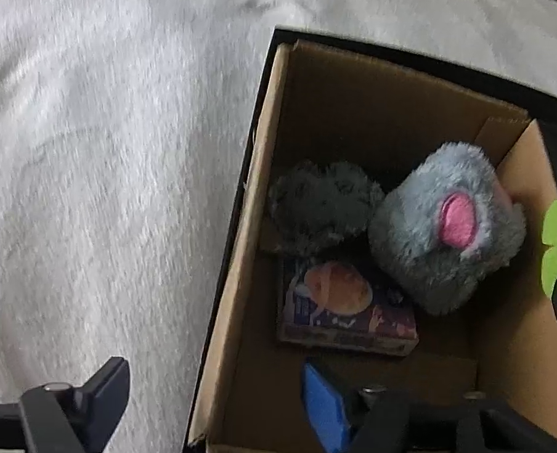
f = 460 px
Q: Is the surface at [272, 392] nearer than 85 millimetres to the camera or not?
A: no
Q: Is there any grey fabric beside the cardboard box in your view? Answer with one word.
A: Yes
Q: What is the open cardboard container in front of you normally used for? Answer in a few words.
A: Holding or storing things
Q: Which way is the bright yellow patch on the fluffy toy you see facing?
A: The patch on the fluffy toy is pink, not yellow, and it faces up toward the camera.
Q: Find the depth of the surface at [410, 224].
A: 183 millimetres
Q: Is the distance from the camera to the point at pixel [459, 219] smaller than the distance from the camera to the small printed packet at pixel [345, 309]?
A: yes
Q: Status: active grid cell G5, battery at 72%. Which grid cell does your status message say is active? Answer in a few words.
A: Grid cell G5
